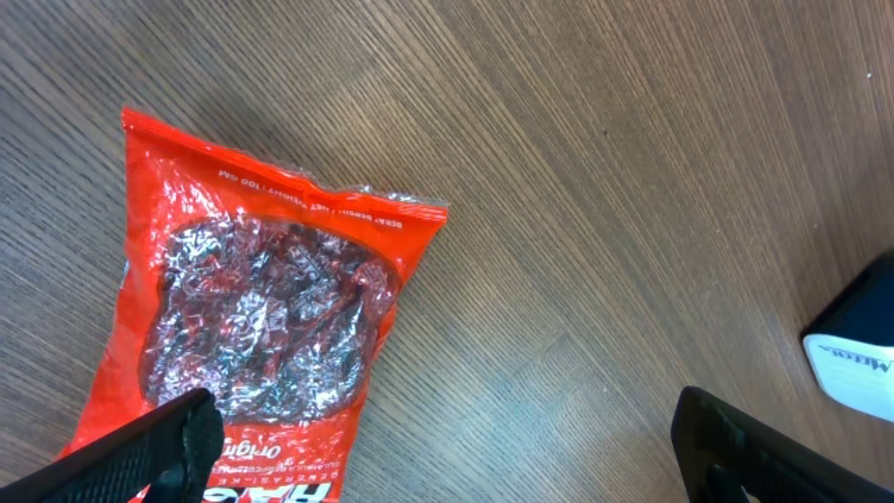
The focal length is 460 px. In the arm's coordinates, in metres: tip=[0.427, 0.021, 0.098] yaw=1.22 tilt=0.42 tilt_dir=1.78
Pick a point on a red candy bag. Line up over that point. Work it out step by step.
Red candy bag: at (271, 259)
Going straight down, the gripper lands at: (367, 292)
Error right in the image ≈ -0.032 m
Error up in the image ≈ 0.016 m
Image right, in the arm's axes = (cos(yaw), sin(yaw)) = (cos(1.22), sin(1.22)) = (0.344, 0.939)
Image up, in the arm's axes = (-sin(yaw), cos(yaw)) = (-0.939, 0.344)
Move = error right × image right + error up × image up = -0.032 × (0.344, 0.939) + 0.016 × (-0.939, 0.344) = (-0.026, -0.025) m
Goal = tip + move = (0.427, 0.021) + (-0.026, -0.025) = (0.401, -0.004) m
Distance to move = √((-0.026)² + (-0.025)²) = 0.036 m
Lined up to begin with (within 0.02 m)? 0.036 ≥ 0.02, so no
